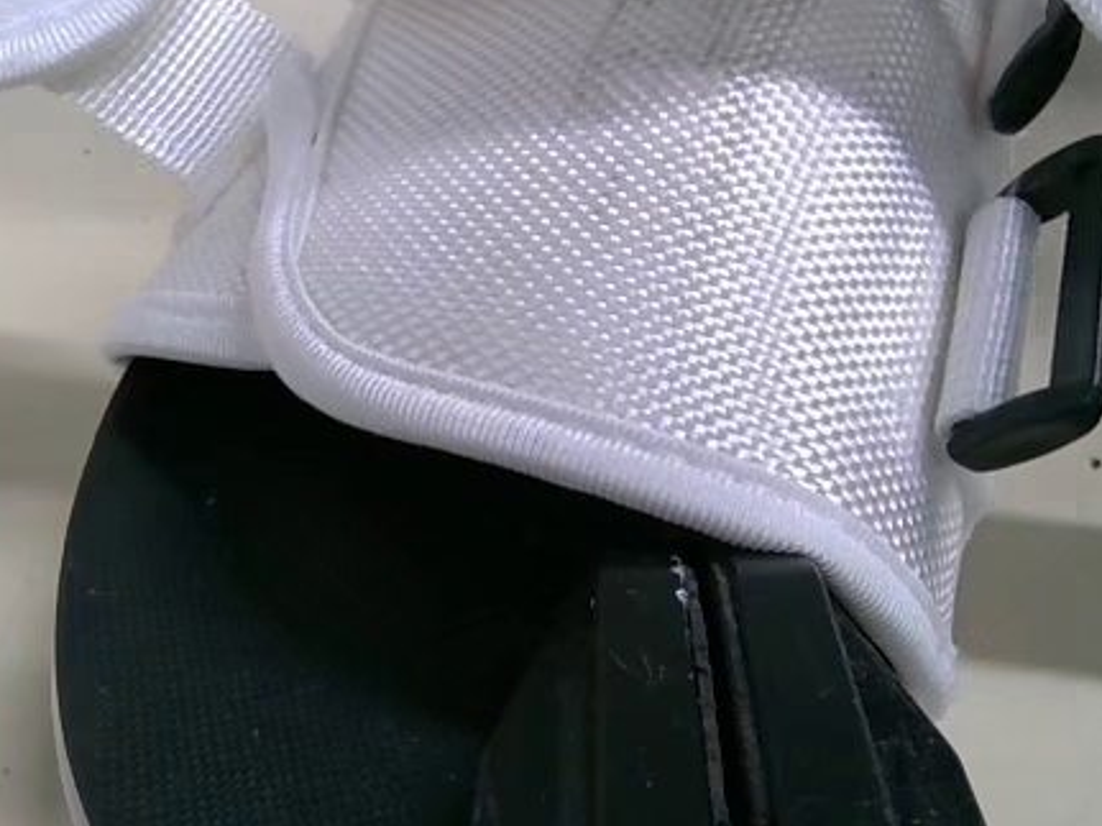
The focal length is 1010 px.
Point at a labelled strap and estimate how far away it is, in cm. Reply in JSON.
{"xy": [180, 90], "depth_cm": 11.9}
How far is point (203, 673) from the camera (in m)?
0.100
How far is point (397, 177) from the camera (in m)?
0.096
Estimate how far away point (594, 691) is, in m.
0.067
